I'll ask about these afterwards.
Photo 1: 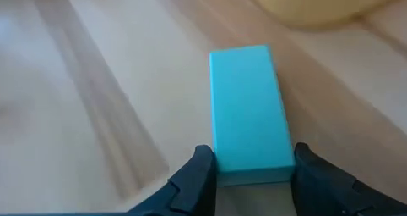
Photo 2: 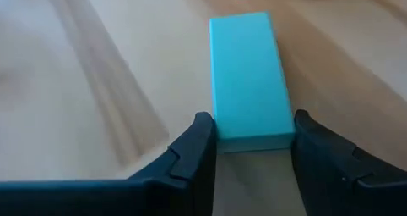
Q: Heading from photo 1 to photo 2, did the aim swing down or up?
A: down
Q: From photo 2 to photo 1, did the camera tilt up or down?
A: up
